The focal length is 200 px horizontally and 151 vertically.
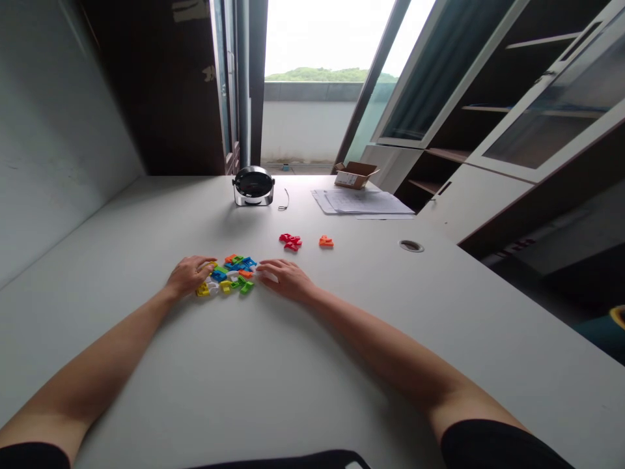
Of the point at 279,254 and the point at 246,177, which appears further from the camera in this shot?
the point at 246,177

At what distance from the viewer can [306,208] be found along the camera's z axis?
816mm

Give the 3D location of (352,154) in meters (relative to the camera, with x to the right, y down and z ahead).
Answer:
(0.387, -1.122, 2.338)

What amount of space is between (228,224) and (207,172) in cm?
57.7

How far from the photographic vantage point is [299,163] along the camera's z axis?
120.31 inches

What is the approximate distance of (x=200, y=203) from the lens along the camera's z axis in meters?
0.72

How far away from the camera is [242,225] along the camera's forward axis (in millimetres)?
650

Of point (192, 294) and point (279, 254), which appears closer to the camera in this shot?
point (192, 294)

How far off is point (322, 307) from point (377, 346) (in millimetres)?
102

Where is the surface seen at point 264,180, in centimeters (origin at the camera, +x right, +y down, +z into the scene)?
(-16.8, -25.3, 69.8)

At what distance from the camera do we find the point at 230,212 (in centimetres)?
70.0

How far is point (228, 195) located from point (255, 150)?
4.326 feet

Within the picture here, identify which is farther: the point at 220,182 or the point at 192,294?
the point at 220,182

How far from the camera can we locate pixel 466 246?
1717mm

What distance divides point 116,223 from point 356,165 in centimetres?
99.6

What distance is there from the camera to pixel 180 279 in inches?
14.80

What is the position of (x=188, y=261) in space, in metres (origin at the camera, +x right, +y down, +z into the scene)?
(-0.285, 0.083, 0.417)

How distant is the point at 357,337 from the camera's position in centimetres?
37.1

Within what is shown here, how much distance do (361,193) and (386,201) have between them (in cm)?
11.0

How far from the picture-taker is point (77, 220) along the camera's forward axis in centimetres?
46.1

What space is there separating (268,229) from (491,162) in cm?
162.2
